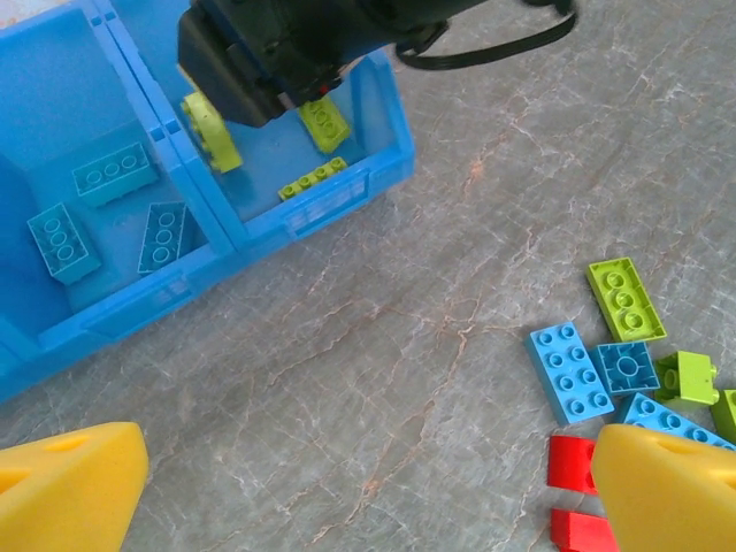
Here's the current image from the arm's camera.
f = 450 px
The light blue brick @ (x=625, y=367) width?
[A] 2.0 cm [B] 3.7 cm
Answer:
B
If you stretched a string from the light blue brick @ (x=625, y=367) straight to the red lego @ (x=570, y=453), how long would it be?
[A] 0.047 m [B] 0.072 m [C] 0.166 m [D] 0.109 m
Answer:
B
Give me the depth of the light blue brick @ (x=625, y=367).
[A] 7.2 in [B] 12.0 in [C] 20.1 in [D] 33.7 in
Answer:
B
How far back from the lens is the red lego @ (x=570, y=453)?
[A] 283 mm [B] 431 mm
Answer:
A
